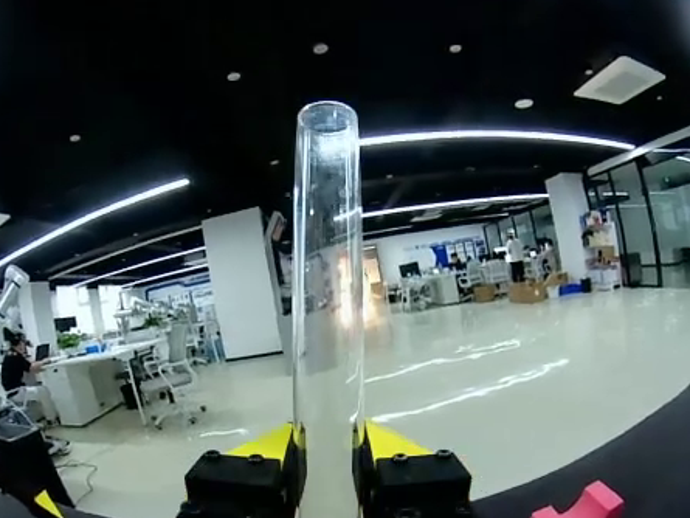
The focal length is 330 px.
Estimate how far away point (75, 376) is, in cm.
264.9
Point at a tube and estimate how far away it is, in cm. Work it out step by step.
Position in the image: (329, 332)
Opposite edges: (293, 375), (362, 375)
Apparent span = 362 - 293 = 69 px
True span ≈ 2.2 cm
Depth = focal length × true span / apparent span = 330 × 2.2 / 69 = 10.5 cm
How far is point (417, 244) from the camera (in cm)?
563.4
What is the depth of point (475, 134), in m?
3.455
